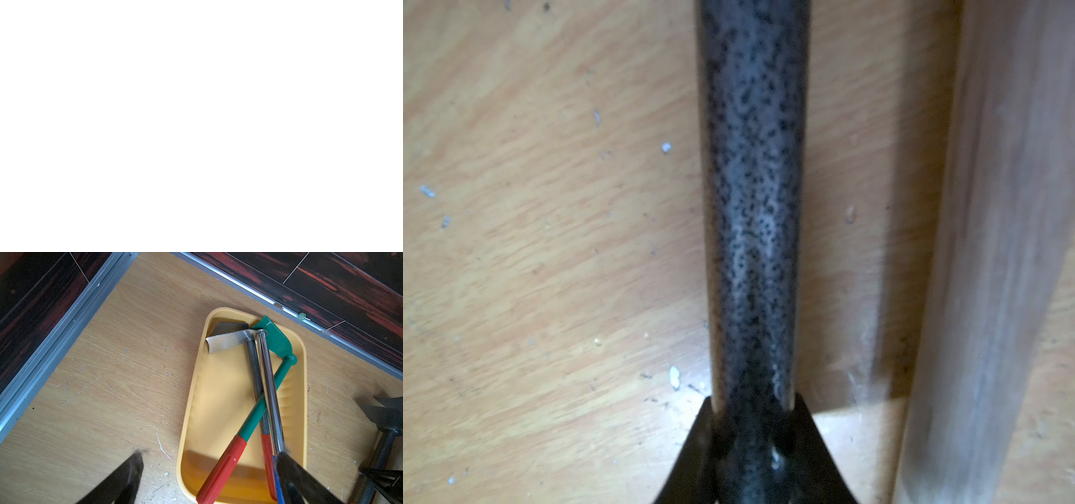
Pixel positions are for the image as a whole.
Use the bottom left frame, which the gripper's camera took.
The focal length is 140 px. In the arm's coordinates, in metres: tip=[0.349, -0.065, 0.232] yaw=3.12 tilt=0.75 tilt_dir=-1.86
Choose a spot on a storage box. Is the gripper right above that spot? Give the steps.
Storage box: pixel (217, 394)
Going straight down, the gripper lands at: (184, 434)
Offset right in the picture: about 0.083 m
Offset up in the picture: about 0.076 m
Picture right, in the arm's axes = (cos(yaw), sin(yaw)) = (cos(3.12), sin(3.12)) = (-1.000, 0.022)
Picture up, in the arm's axes = (-sin(yaw), cos(yaw)) = (-0.022, -1.000)
Move = offset right * picture right + offset up * picture up = 0.083 * (-1.000, 0.022) + 0.076 * (-0.022, -1.000) = (-0.085, -0.074) m
Target = tip + move = (0.349, -0.065) + (-0.085, -0.074) = (0.264, -0.139) m
Distance to move = sqrt((-0.085)^2 + (-0.074)^2) = 0.113 m
Lined up (within 0.02 m)? 0.113 >= 0.02, so no
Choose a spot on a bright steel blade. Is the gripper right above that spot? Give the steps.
Bright steel blade: pixel (227, 341)
Going straight down, the gripper lands at: (184, 434)
Offset right in the picture: about 0.094 m
Offset up in the picture: about 0.184 m
Picture right, in the arm's axes = (cos(yaw), sin(yaw)) = (cos(3.12), sin(3.12)) = (-1.000, 0.022)
Picture up, in the arm's axes = (-sin(yaw), cos(yaw)) = (-0.022, -1.000)
Move = offset right * picture right + offset up * picture up = 0.094 * (-1.000, 0.022) + 0.184 * (-0.022, -1.000) = (-0.098, -0.182) m
Target = tip + move = (0.349, -0.065) + (-0.098, -0.182) = (0.251, -0.247) m
Distance to move = sqrt((-0.098)^2 + (-0.182)^2) = 0.207 m
Lined up (within 0.02 m)? 0.207 >= 0.02, so no
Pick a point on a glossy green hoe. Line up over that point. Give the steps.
Glossy green hoe: pixel (259, 413)
Going straight down, the gripper lands at: (184, 434)
Offset right in the picture: about 0.143 m
Offset up in the picture: about 0.033 m
Picture right, in the arm's axes = (cos(yaw), sin(yaw)) = (cos(3.12), sin(3.12)) = (-1.000, 0.022)
Picture up, in the arm's axes = (-sin(yaw), cos(yaw)) = (-0.022, -1.000)
Move = offset right * picture right + offset up * picture up = 0.143 * (-1.000, 0.022) + 0.033 * (-0.022, -1.000) = (-0.144, -0.030) m
Target = tip + move = (0.349, -0.065) + (-0.144, -0.030) = (0.205, -0.095) m
Distance to move = sqrt((-0.144)^2 + (-0.030)^2) = 0.147 m
Lined up before the move (within 0.02 m)? 0.147 >= 0.02, so no
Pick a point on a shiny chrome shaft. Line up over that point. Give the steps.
Shiny chrome shaft: pixel (270, 392)
Going straight down, the gripper lands at: (184, 434)
Offset right in the picture: about 0.160 m
Offset up in the picture: about 0.069 m
Picture right, in the arm's axes = (cos(yaw), sin(yaw)) = (cos(3.12), sin(3.12)) = (-1.000, 0.022)
Picture up, in the arm's axes = (-sin(yaw), cos(yaw)) = (-0.022, -1.000)
Move = offset right * picture right + offset up * picture up = 0.160 * (-1.000, 0.022) + 0.069 * (-0.022, -1.000) = (-0.162, -0.065) m
Target = tip + move = (0.349, -0.065) + (-0.162, -0.065) = (0.187, -0.130) m
Distance to move = sqrt((-0.162)^2 + (-0.065)^2) = 0.175 m
Lined up before the move (within 0.02 m)? 0.175 >= 0.02, so no
